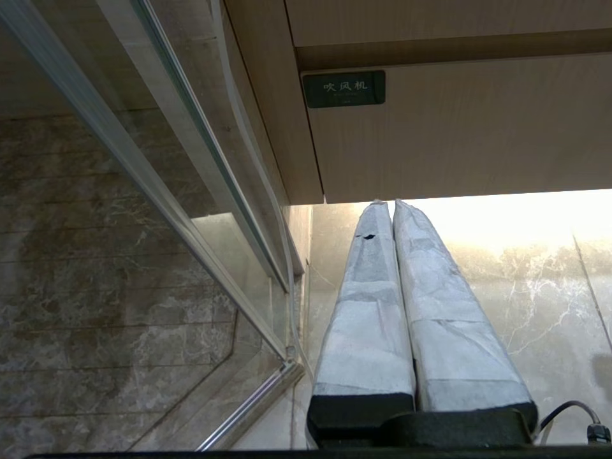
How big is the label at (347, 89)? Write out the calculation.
Physical span ≈ 9.7 cm
Edges: (304, 92), (384, 87)
Span in pixels = sqrt((384 - 304)^2 + (92 - 87)^2) = 80 px
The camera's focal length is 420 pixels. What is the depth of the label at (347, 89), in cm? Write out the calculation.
Distance = focal length * physical span / span in pixels = 420 * 9.7 / 80 = 50.9 cm
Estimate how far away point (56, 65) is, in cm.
21.9
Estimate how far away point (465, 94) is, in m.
0.517
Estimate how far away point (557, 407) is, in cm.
71.6
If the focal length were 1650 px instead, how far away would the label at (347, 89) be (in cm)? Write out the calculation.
Distance = focal length * physical span / span in pixels = 1650 * 9.7 / 80 = 200.1 cm
